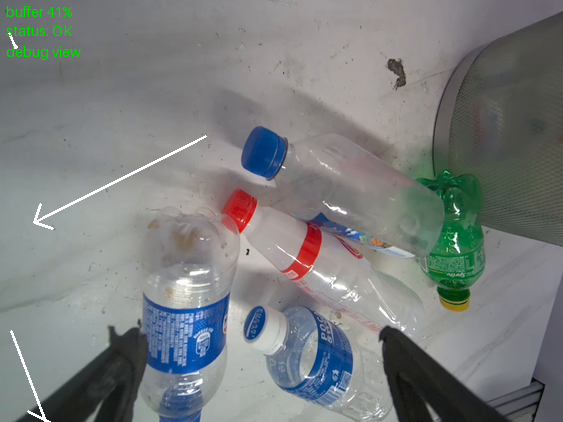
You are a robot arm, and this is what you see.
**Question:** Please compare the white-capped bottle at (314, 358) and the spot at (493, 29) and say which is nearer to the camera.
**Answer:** The white-capped bottle at (314, 358) is nearer the lens.

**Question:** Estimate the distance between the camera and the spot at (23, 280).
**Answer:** Close to 142 mm.

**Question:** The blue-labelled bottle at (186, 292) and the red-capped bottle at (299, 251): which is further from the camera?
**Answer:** The red-capped bottle is further.

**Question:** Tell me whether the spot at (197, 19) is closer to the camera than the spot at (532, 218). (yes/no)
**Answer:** Yes.

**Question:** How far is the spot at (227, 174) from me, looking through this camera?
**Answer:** Maybe 187 mm.

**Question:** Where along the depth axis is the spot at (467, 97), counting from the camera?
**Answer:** Somewhere near 265 mm.

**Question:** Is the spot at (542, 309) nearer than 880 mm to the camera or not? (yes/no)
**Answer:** Yes.

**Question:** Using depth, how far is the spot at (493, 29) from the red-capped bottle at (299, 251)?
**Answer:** 358 mm

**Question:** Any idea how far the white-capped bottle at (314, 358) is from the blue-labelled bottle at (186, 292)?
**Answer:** Close to 118 mm.

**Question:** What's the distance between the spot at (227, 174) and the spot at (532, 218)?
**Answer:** They're about 284 mm apart.

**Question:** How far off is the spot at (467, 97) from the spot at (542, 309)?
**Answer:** Roughly 514 mm in a straight line.

